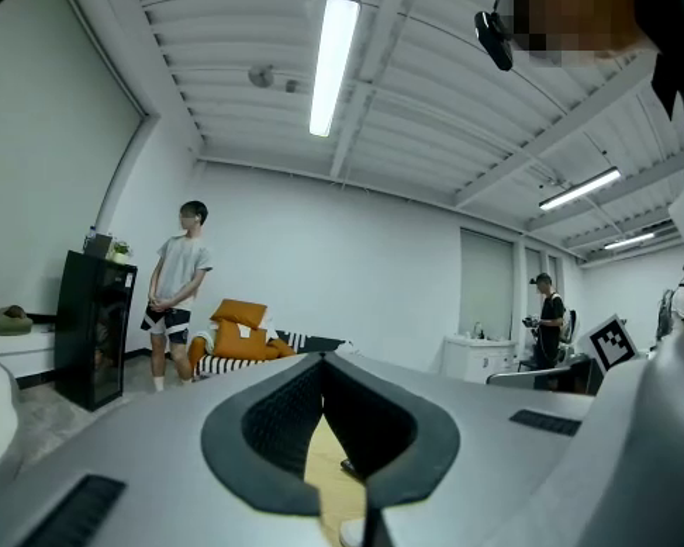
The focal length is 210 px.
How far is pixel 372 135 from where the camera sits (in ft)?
6.731

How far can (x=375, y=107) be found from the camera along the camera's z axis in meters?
1.663

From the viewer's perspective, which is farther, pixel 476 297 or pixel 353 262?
pixel 476 297

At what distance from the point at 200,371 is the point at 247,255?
1.424 m

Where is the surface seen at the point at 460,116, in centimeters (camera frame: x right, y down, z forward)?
(117.7, -145.8, 159.5)

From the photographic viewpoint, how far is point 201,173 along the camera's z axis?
2.384 metres

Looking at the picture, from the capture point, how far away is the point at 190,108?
162.9 cm

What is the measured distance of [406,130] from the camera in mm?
1909

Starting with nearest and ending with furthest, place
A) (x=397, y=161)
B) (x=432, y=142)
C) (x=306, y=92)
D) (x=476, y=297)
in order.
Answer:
(x=306, y=92) → (x=432, y=142) → (x=397, y=161) → (x=476, y=297)

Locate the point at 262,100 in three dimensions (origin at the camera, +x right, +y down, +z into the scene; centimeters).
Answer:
(-76.4, -172.2, 162.5)

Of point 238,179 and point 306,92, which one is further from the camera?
point 238,179

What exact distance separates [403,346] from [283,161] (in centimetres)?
291.8

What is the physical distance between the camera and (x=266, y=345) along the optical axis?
215.6 centimetres

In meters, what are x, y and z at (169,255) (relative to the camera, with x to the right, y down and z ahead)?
(-1.325, -0.115, 1.339)

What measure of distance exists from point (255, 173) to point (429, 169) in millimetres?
2366

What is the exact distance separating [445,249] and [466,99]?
2.106 m

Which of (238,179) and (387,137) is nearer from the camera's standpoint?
(387,137)

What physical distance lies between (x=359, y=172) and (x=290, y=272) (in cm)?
162.8

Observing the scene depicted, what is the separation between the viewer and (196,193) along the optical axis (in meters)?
2.362

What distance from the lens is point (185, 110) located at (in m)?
1.590

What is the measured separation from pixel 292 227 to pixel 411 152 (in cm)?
174.1

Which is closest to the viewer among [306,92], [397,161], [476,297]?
[306,92]

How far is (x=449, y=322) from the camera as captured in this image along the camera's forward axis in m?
2.981
